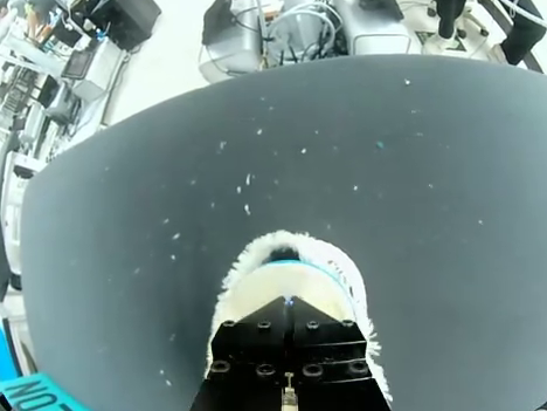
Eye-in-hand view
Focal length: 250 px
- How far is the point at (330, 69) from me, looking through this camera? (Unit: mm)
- 176 millimetres
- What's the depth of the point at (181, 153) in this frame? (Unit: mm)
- 197 millimetres
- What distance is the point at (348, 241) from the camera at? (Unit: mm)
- 151 millimetres
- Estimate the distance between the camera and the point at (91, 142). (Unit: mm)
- 249 millimetres
